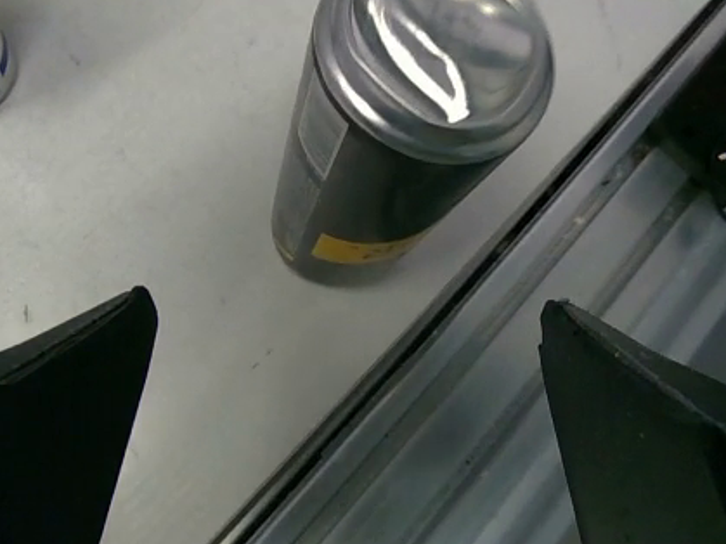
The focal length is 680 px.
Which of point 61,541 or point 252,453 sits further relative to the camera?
point 252,453

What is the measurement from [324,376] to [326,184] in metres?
0.114

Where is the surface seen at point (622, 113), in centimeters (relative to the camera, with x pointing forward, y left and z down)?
(31.9, -12.5, -7.6)

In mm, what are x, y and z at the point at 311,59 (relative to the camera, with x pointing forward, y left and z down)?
(150, 12, -48)

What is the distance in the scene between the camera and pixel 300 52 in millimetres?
299

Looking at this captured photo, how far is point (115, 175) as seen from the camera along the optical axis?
0.904ft

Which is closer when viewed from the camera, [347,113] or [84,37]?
[347,113]

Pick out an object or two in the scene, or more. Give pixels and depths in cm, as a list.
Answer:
- black can (418, 123): 14.1 cm

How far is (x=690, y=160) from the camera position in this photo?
1.009 ft

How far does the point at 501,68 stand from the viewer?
0.479ft

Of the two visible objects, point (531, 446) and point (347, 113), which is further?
point (531, 446)

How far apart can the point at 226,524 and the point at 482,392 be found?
0.111 m

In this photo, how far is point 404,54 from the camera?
0.141 m

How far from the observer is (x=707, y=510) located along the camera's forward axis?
7.7 cm

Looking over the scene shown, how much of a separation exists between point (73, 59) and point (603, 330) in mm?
252

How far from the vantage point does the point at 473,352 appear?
0.282 m

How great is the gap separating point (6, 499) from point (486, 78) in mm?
116

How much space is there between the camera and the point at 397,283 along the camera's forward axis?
28.4 cm
